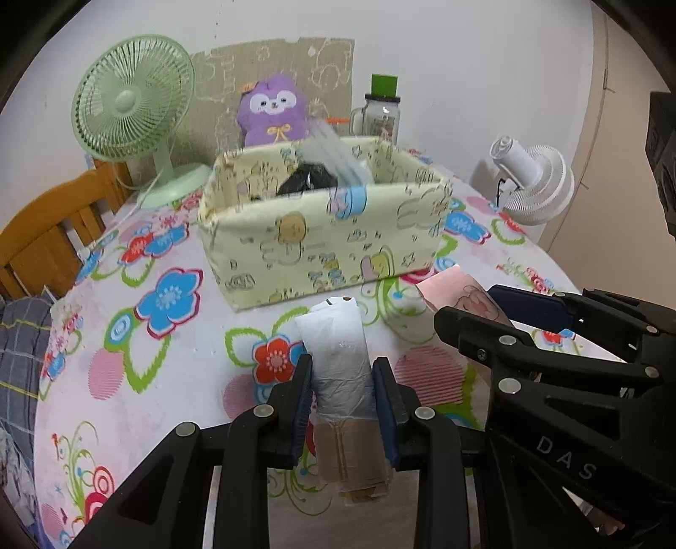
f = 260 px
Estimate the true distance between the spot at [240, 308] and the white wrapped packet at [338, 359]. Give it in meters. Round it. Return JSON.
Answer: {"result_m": 0.13}
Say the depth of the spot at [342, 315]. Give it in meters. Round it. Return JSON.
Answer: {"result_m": 0.12}
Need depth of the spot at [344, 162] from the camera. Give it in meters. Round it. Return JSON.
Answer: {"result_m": 0.22}
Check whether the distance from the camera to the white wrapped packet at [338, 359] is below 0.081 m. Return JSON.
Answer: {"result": false}
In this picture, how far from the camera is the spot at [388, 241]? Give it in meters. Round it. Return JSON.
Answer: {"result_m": 0.20}
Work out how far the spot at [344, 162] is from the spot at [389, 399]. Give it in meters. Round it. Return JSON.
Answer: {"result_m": 0.21}
